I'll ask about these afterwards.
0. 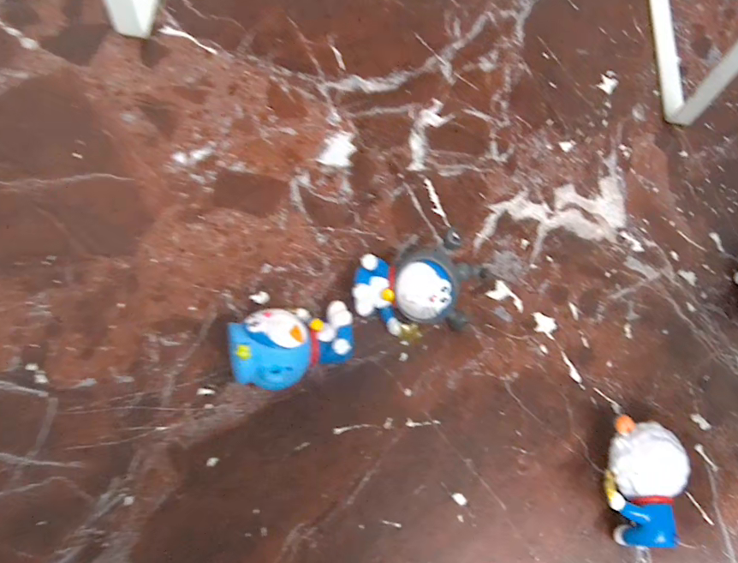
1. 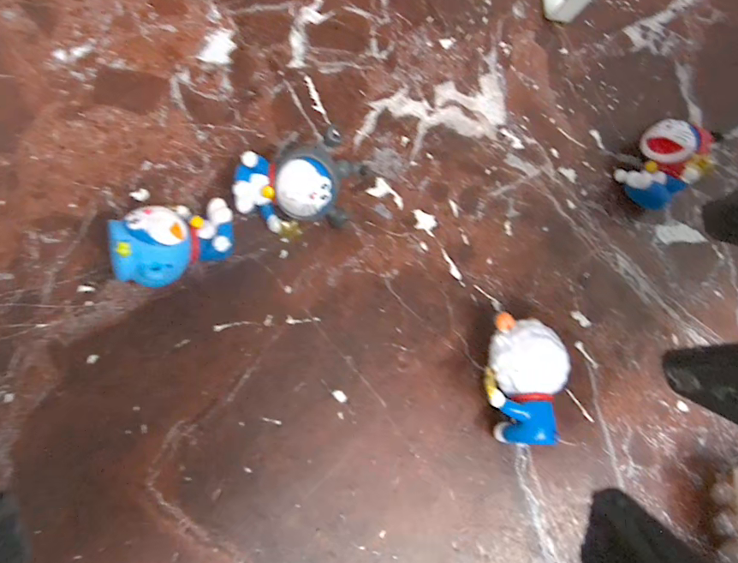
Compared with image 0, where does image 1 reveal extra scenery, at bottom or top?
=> Bottom
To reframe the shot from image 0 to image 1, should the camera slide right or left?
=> Right
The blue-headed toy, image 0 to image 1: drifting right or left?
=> Left
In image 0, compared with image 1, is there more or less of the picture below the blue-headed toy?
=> Less
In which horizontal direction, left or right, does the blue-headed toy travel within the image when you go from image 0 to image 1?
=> Left
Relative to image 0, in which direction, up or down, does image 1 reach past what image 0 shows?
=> Down
